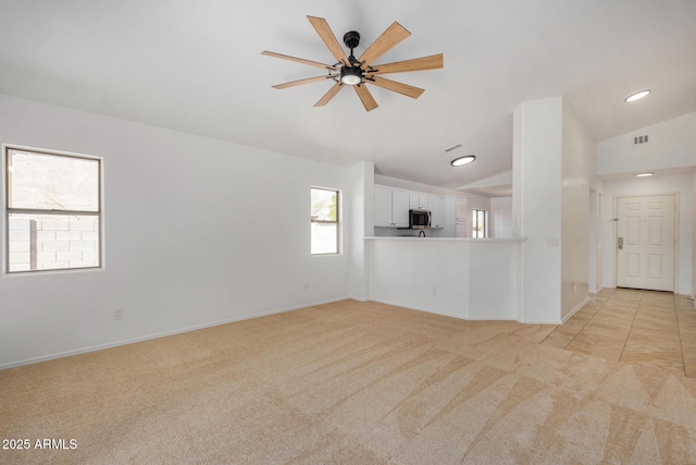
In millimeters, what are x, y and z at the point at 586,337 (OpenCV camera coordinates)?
(2799, 1224, 3604)

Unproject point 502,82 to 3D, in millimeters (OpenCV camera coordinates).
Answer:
(1764, -1708, 3498)

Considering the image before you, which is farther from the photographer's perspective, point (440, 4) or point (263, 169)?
point (263, 169)

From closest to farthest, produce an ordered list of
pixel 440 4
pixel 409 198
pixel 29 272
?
pixel 440 4
pixel 29 272
pixel 409 198

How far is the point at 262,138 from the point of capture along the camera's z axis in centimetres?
437

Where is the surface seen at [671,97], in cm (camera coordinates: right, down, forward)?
(448, -187, 426)

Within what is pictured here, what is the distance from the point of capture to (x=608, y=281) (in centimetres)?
671

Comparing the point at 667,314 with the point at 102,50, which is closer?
the point at 102,50

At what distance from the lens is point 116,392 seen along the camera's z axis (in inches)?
94.3

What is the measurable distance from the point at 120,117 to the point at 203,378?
2917 mm

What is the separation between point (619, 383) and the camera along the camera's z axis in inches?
97.8

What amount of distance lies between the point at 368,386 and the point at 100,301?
2.97m

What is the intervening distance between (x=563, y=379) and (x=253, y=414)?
2.48 meters

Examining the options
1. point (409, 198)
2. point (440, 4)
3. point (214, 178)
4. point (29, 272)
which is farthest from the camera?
point (409, 198)

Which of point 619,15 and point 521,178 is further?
point 521,178

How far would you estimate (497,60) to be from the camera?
311 cm

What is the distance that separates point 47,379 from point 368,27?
4.01 meters

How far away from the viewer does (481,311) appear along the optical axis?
14.2ft

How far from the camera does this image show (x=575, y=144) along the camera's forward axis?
456 centimetres

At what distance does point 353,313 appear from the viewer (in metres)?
4.75

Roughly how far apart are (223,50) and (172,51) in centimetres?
42

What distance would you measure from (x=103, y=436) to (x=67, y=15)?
287cm

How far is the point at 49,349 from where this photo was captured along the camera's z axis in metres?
3.01
